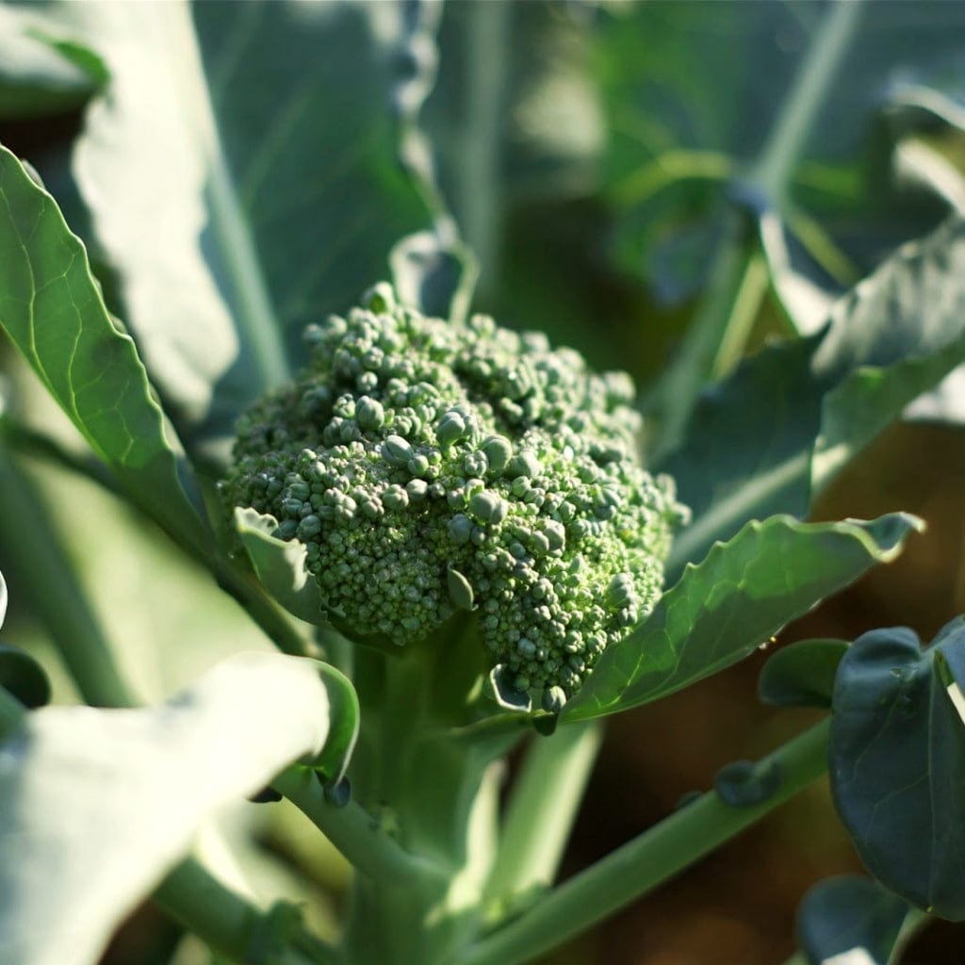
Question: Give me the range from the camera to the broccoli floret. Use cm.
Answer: 35.4cm.

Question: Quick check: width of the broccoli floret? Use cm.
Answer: 8.9cm.

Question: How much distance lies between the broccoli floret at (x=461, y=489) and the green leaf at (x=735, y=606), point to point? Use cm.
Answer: 6.2cm.

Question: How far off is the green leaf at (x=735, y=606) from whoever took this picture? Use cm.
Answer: 32.8cm.

